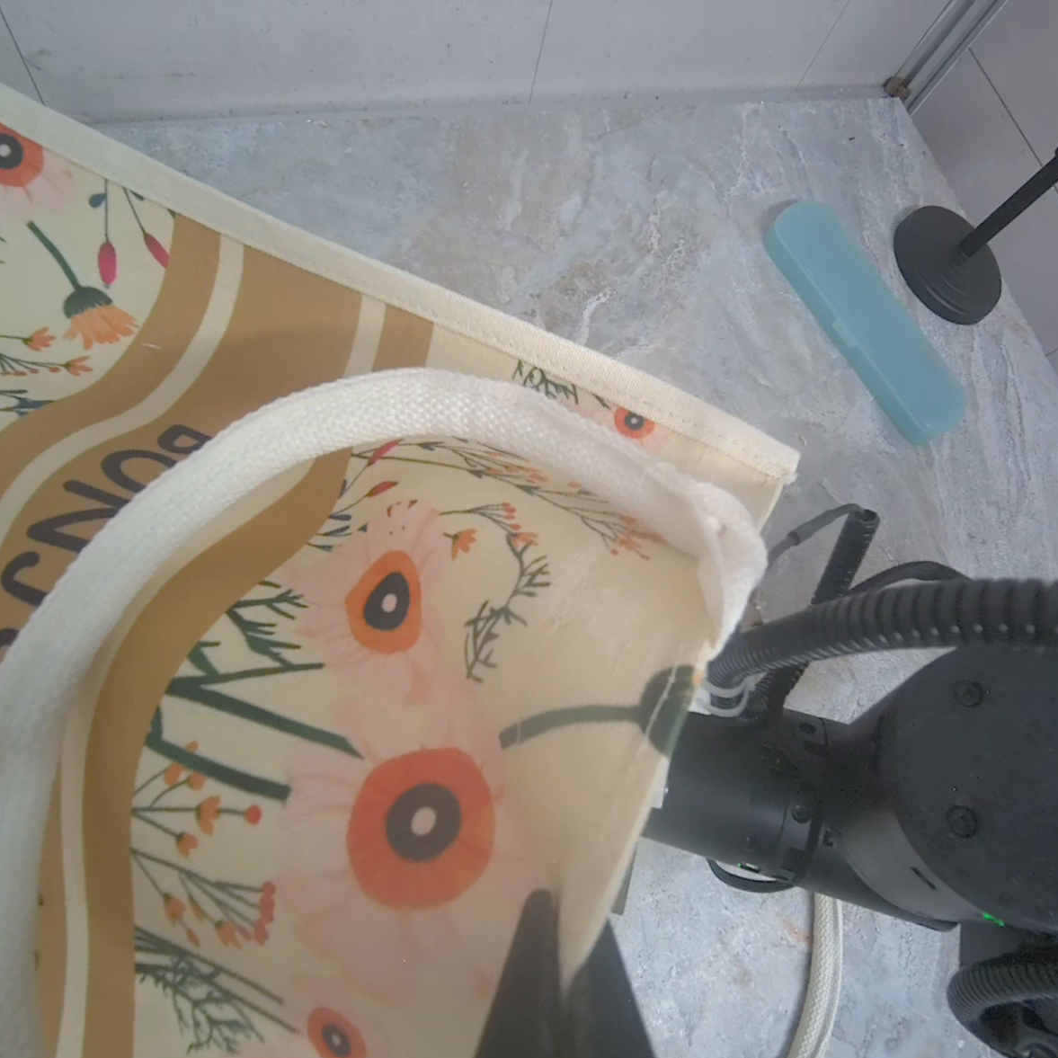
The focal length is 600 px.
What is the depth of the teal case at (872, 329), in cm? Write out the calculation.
Physical size ≈ 22.2 cm
Endpoints: (784, 209), (947, 431)
Apparent size = √((947 − 784)² + (431 − 209)²) = 275 px
Depth = focal length × physical size ÷ apparent size = 600 × 22.2 ÷ 275 = 48.4 cm
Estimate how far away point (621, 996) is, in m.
0.07
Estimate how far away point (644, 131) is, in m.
0.49
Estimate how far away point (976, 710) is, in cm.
13.9
